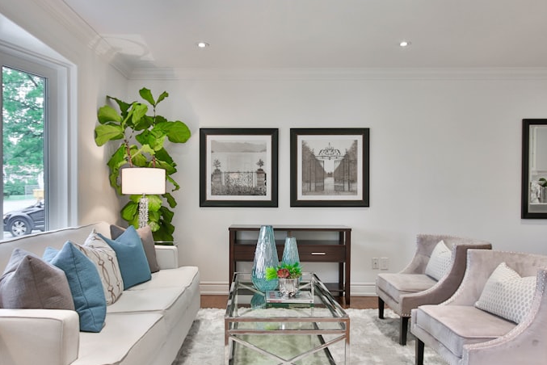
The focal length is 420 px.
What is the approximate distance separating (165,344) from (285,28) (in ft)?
8.39

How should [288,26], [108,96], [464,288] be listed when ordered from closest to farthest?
[464,288] → [288,26] → [108,96]

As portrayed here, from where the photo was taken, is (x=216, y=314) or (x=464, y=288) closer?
(x=464, y=288)

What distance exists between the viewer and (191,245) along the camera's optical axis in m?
4.63

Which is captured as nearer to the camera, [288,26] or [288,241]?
[288,241]

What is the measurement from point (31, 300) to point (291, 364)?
1.29 meters

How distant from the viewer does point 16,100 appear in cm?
307

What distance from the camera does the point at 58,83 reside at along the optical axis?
136 inches

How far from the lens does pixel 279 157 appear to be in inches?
183

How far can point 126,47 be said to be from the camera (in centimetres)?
392

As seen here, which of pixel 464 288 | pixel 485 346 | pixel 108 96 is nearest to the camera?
pixel 485 346

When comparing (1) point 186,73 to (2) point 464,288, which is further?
(1) point 186,73

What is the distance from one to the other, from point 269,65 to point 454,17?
1918 millimetres

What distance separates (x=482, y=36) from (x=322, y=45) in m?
1.37

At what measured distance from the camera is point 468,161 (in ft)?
15.4

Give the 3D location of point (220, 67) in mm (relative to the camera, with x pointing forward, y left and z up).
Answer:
(4584, 591, 1266)

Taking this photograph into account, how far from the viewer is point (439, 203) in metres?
4.70

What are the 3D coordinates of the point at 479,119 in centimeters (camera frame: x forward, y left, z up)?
(471, -228, 69)

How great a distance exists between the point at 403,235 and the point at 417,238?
0.96 meters

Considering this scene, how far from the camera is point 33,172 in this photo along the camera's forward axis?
10.6 feet

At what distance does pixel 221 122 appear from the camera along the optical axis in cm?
465

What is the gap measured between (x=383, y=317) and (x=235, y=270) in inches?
63.7

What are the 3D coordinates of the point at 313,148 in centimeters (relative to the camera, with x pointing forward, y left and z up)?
(466, -45, 38)
